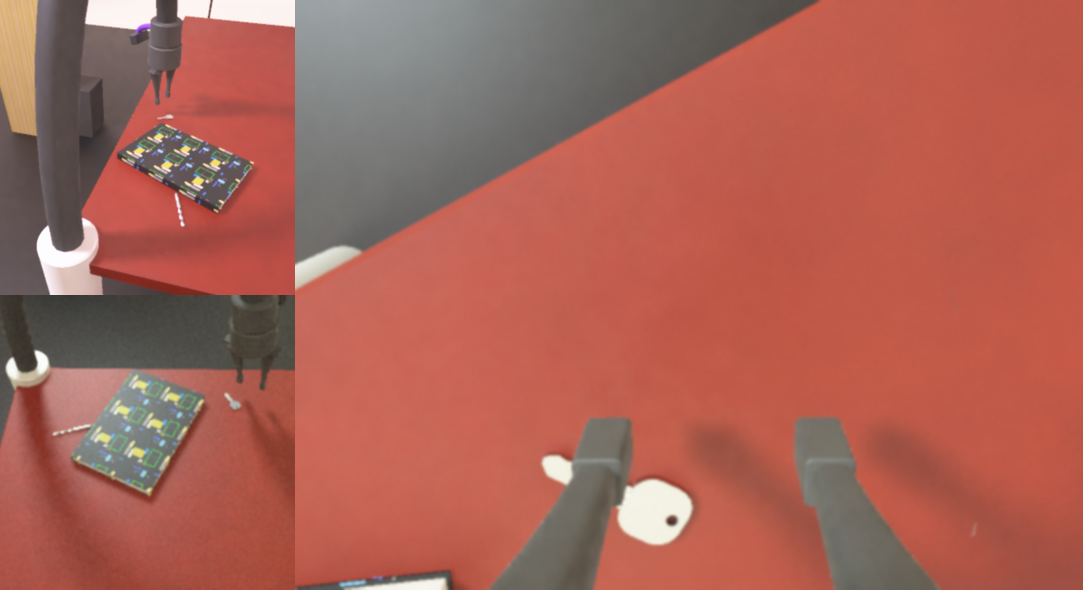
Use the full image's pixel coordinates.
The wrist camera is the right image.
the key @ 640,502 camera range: 8 in.
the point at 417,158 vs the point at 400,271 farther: The point at 417,158.
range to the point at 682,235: 7 in.
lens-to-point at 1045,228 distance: 7 in.
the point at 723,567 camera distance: 8 in.
